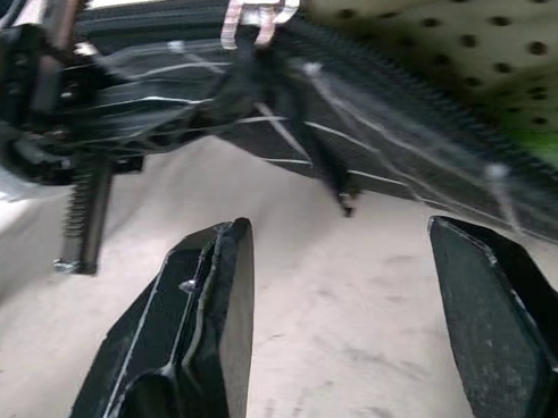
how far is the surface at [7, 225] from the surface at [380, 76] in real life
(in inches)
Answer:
About 11.9 inches
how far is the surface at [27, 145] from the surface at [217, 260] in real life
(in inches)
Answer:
About 4.6 inches
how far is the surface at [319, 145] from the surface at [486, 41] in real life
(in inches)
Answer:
About 1.9 inches
